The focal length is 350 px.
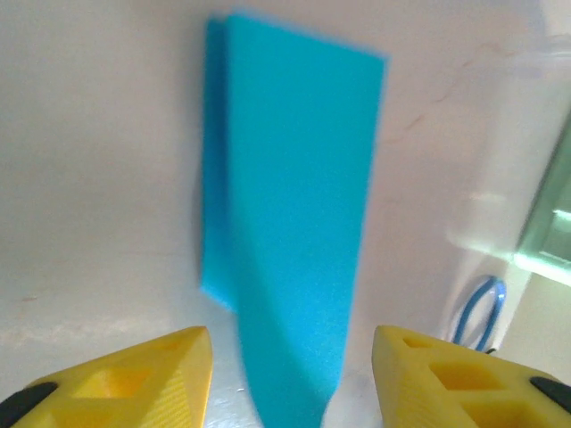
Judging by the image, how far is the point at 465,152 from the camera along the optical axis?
266 mm

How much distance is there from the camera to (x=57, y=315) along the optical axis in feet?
0.354

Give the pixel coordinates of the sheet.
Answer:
(294,204)

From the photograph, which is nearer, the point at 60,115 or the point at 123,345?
the point at 60,115

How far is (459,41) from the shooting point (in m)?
0.211

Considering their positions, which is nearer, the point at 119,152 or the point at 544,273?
the point at 119,152

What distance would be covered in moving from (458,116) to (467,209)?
3.87 inches

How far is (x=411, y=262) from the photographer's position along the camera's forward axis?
26.2 centimetres

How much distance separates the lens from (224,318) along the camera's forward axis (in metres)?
0.155

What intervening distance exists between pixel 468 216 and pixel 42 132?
317 millimetres

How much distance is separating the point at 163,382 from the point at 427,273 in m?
0.267

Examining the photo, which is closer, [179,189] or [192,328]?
[192,328]

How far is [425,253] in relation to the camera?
0.273m

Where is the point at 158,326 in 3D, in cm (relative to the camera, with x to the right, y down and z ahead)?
(-4.9, 4.3, 13.3)

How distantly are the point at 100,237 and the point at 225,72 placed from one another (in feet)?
0.222

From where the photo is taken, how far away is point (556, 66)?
1.114ft

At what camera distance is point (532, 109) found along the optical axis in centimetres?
33.5

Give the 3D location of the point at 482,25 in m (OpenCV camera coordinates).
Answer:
(0.126, -0.121, 0.223)
